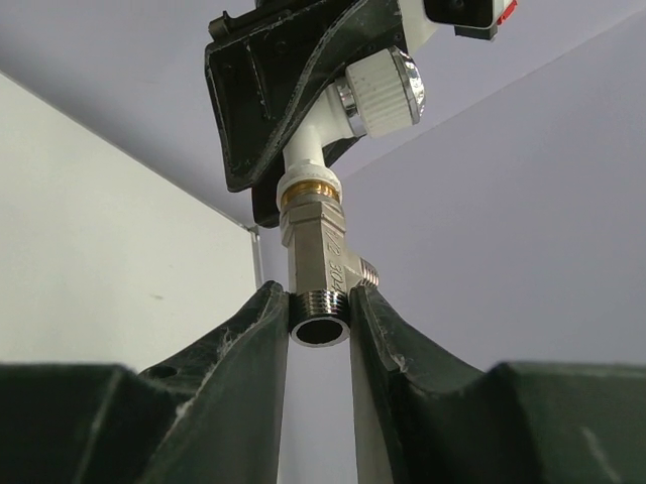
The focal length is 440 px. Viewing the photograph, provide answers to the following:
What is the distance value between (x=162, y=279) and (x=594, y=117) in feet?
2.585

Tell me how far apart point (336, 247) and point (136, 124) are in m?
0.767

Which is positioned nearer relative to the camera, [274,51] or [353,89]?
[353,89]

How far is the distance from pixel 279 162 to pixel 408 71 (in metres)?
0.074

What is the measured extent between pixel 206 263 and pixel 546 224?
0.620 meters

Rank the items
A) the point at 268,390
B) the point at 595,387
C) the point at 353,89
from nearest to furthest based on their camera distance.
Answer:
the point at 595,387 → the point at 268,390 → the point at 353,89

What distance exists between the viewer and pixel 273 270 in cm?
102.6

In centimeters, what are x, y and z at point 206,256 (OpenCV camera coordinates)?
(-23.1, 2.9, 86.7)

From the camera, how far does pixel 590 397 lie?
0.032m

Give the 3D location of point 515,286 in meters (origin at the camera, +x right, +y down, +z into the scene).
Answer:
(0.313, 0.073, 0.704)

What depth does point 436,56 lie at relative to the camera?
779 millimetres

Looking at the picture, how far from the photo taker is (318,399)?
32.57 inches

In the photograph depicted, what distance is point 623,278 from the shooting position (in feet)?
2.041

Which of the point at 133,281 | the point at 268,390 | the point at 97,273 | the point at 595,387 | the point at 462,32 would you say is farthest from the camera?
the point at 133,281

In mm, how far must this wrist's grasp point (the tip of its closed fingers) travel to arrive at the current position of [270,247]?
922

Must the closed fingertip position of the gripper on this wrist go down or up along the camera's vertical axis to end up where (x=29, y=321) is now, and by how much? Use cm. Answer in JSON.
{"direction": "down", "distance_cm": 7.7}

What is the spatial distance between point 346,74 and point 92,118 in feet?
2.389

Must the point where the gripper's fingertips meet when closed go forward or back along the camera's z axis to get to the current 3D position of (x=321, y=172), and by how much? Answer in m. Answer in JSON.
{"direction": "forward", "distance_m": 0.029}

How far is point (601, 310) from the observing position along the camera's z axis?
623 mm

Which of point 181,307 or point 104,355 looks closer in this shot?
point 104,355

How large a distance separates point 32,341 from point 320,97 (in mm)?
494

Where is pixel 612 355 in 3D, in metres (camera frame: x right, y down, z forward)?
(0.401, 0.157, 0.595)

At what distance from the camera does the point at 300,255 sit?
152 millimetres

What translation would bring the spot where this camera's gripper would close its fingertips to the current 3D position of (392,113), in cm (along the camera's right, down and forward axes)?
(3.3, -7.8, 5.3)

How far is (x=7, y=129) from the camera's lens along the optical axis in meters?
0.604

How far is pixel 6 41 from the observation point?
644 mm

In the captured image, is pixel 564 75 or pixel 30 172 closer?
pixel 30 172
